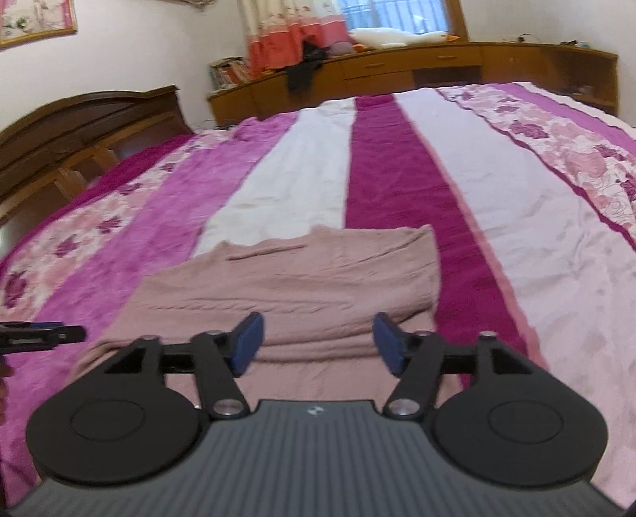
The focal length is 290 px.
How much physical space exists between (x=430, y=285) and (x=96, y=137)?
1.650m

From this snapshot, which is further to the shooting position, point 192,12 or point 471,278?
point 192,12

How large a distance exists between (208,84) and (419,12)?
7.118 feet

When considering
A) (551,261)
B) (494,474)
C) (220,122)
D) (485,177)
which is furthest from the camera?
(220,122)

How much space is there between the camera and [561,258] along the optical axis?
0.263 m

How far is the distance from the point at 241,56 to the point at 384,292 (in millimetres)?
2841

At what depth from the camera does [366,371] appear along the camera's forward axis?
0.235 m

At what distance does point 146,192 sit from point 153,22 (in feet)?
5.893

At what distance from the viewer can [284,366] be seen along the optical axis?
26.8cm

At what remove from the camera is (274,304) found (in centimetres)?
34.3

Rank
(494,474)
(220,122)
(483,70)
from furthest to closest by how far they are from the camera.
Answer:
(220,122)
(483,70)
(494,474)

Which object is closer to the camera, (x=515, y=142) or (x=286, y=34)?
(x=515, y=142)

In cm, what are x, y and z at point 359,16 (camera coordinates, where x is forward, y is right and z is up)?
(218.9, 39.6, 222.8)

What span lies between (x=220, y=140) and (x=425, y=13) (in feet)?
8.015

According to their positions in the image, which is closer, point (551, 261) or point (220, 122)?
point (551, 261)

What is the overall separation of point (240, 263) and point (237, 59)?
2.607m

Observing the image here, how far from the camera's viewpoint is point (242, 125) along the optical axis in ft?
4.444

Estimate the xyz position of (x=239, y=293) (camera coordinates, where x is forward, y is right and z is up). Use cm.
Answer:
(37.0, -10.0, -5.8)

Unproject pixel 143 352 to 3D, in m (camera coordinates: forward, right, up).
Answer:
(0.077, -0.054, -0.032)

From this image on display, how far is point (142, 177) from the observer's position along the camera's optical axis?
103.0cm

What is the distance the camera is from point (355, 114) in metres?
1.086

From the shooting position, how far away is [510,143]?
527 mm

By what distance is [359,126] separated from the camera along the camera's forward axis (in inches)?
35.42
